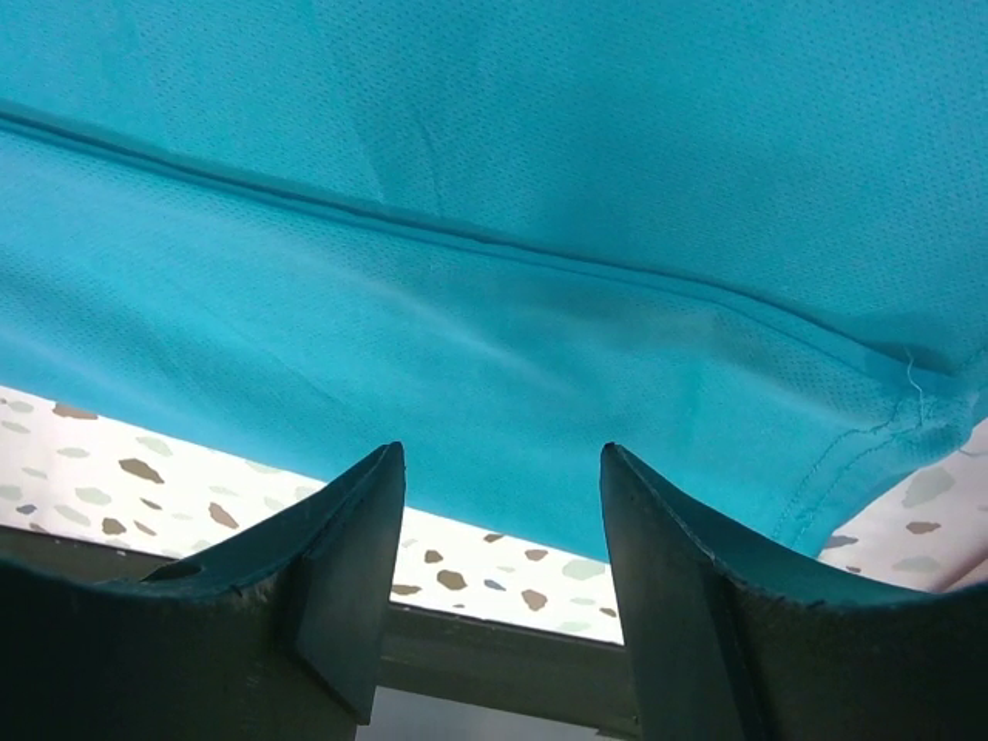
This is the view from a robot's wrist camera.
How far apart are the jaw tips and the teal cloth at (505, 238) (centimetres)? A rough figure will do. Answer in a sentence. Distance from the claw tips to the teal cloth is estimated at 5 centimeters.
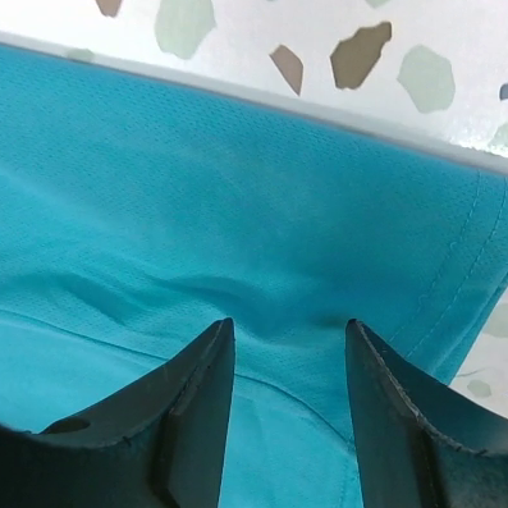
How far apart are the jaw tips and the teal cloth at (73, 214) (centimetres)? A rough figure will do. Answer in a sentence. Distance from the claw tips to the teal cloth is estimated at 8 centimeters.
